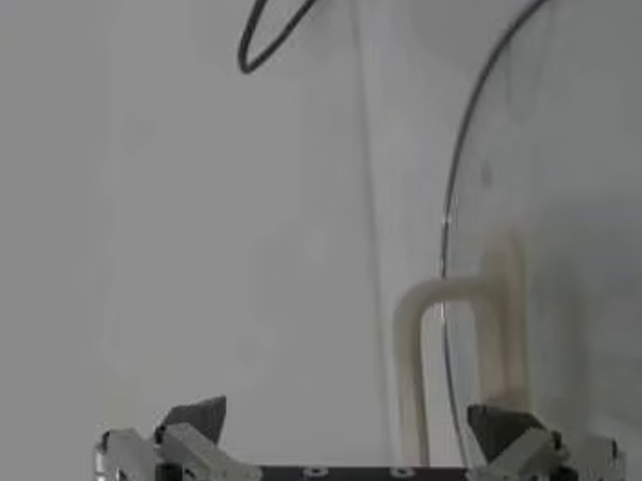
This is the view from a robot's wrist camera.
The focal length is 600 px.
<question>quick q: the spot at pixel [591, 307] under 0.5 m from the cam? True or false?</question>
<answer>True</answer>
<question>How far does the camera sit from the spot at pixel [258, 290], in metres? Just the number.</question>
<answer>0.544</answer>
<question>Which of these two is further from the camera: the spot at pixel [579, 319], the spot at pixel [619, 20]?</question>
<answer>spot at pixel [579, 319]</answer>
